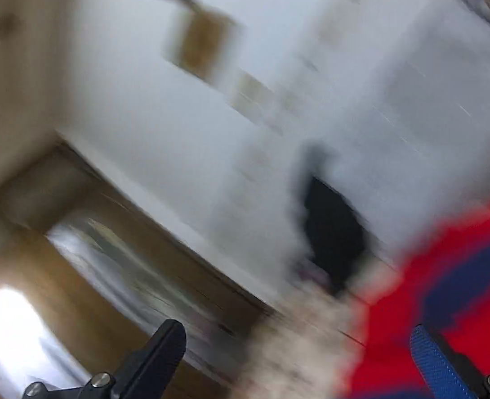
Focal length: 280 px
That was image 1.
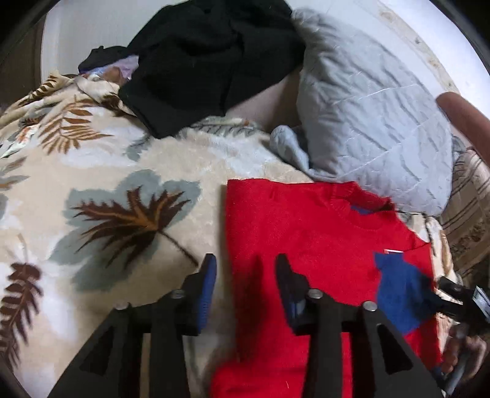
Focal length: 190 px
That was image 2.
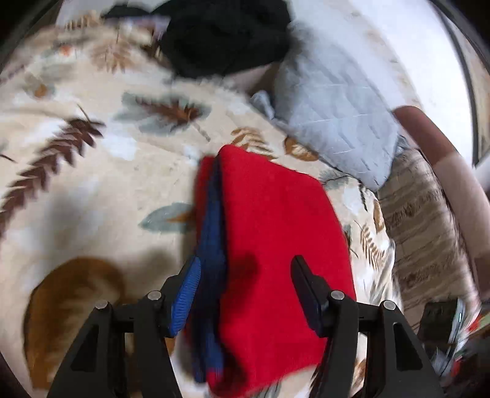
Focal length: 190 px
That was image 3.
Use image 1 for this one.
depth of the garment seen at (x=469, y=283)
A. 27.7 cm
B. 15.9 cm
A
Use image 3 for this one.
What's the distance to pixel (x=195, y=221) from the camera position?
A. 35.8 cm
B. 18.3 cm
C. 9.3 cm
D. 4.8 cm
B
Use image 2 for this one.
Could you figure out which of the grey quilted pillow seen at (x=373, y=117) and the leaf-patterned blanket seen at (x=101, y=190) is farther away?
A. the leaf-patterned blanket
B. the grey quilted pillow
B
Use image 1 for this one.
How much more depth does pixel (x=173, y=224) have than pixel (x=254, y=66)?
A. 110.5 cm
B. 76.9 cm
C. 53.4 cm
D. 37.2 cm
B
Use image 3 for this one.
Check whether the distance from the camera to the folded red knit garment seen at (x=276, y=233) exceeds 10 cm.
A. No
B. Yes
B
